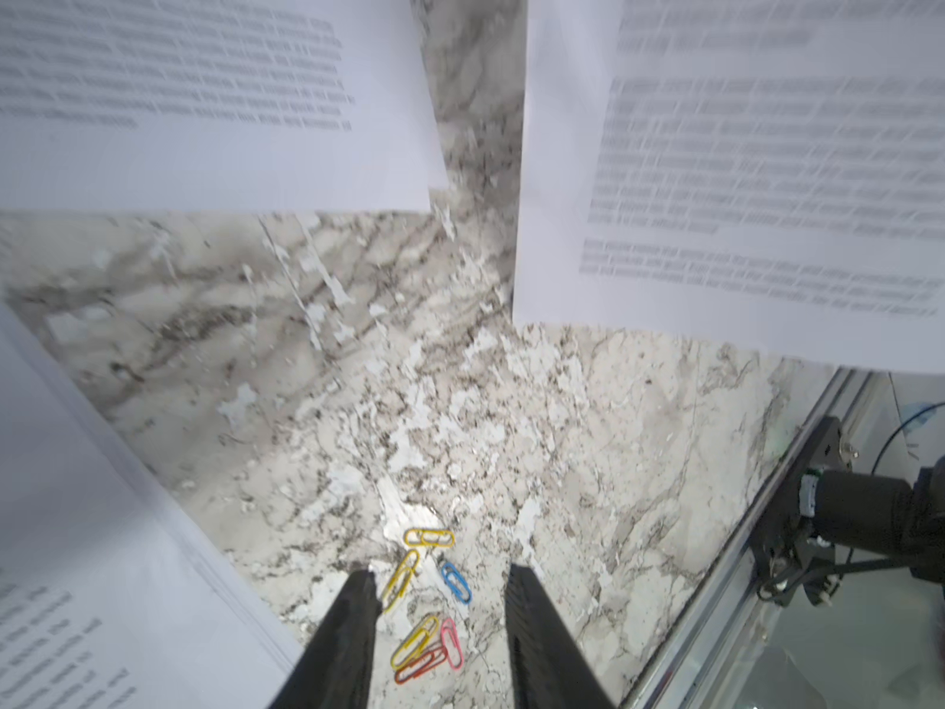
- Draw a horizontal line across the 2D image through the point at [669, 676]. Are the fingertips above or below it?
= above
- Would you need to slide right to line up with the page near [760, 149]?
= yep
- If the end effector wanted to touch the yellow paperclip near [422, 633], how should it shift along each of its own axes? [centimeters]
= 0.5 left; 10.7 down; 5.3 forward
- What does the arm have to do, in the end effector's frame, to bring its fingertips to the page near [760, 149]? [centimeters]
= 11.7 right; 8.8 up; 9.7 forward
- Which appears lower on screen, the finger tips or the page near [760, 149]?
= the finger tips
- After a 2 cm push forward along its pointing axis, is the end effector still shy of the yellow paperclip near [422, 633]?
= yep
